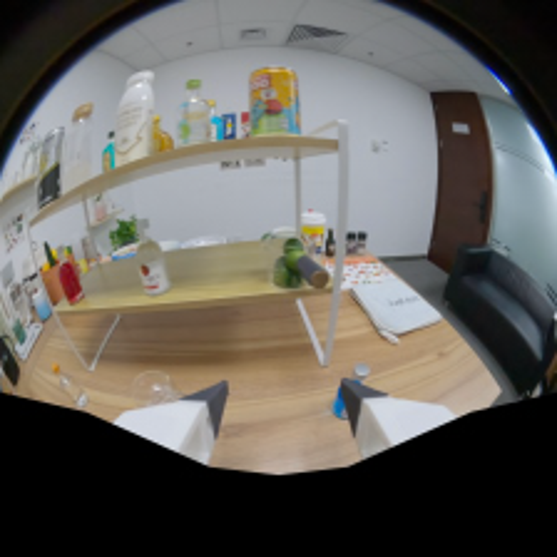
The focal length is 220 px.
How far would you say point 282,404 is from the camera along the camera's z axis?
28.1cm

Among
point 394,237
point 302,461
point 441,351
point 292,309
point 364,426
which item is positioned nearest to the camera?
point 364,426

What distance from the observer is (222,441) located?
0.223m

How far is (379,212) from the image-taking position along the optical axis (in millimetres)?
2170

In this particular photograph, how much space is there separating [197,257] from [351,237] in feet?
1.813

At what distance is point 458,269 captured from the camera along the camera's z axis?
1.345 meters

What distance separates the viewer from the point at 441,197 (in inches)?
82.22

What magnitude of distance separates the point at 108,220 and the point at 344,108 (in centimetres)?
238.4

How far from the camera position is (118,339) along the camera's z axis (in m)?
0.385

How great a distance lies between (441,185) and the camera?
2.017 meters

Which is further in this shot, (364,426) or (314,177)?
(314,177)

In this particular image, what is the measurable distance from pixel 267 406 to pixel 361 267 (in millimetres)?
534

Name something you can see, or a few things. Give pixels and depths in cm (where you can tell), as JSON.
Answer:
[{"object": "clear bottle", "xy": [192, 115]}, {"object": "black sofa", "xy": [503, 304]}, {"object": "wooden table", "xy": [262, 416], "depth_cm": 26.3}, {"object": "clear glass cup", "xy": [152, 389]}, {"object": "yellow-and-red printed container", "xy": [274, 100], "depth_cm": 15.8}, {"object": "tall white bottle", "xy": [135, 115]}]

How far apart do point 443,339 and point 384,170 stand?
2.205m

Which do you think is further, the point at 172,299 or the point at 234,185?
the point at 234,185

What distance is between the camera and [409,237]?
93.98 inches

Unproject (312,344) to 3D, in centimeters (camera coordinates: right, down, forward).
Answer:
(6.2, 12.0, 38.9)

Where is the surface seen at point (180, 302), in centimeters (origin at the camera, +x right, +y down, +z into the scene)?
(-11.7, 2.6, 24.0)
